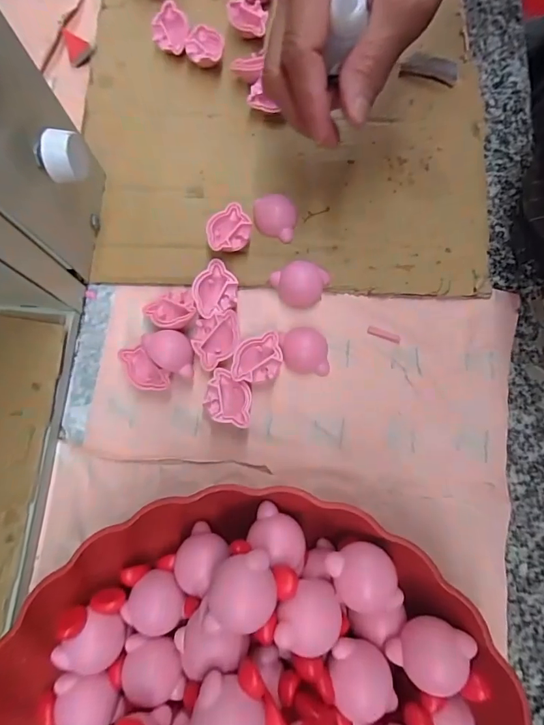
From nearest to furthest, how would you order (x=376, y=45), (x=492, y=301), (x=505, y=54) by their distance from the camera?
(x=376, y=45), (x=492, y=301), (x=505, y=54)

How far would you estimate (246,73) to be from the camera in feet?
0.951

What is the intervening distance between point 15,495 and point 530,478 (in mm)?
296

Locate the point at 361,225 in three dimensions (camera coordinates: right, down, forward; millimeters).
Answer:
(60, -92, 275)

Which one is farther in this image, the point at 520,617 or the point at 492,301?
the point at 492,301

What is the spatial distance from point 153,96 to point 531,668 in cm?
43.4

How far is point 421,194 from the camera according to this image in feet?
0.929

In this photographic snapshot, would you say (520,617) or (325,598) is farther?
(520,617)

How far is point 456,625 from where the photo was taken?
0.634 ft

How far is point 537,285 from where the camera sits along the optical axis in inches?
10.60

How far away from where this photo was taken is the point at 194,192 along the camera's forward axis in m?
0.282

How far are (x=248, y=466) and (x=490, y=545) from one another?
0.143 meters

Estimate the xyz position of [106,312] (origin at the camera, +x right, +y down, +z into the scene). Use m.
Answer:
(-0.109, -0.033, 0.271)

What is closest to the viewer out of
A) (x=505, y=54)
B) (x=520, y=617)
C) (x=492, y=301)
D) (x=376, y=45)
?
(x=376, y=45)

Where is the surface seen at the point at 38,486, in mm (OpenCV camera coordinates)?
(-133, 70, 237)

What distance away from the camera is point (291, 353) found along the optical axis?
253 mm

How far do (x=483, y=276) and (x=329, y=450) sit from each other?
0.149 metres

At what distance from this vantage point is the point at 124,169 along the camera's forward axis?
0.291 meters

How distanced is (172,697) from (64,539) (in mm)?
100

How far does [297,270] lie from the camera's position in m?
0.259

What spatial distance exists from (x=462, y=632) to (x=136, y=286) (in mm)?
259

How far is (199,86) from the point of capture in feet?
0.993

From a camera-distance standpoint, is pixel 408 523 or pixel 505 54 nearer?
pixel 408 523
